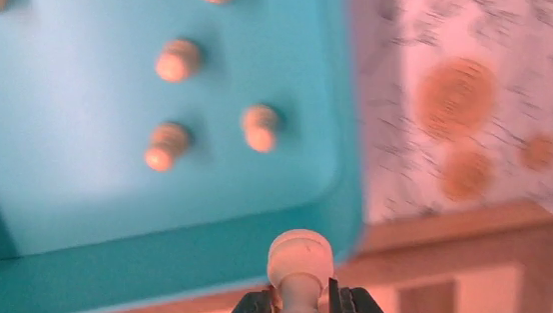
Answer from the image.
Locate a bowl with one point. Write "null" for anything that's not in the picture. null
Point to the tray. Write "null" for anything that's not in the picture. (74, 177)
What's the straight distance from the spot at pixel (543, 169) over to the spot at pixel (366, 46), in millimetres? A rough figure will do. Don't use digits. one hundred fifteen millimetres
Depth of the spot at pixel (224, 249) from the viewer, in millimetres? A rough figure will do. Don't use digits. one hundred eighty-three millimetres
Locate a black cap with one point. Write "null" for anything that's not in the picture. null
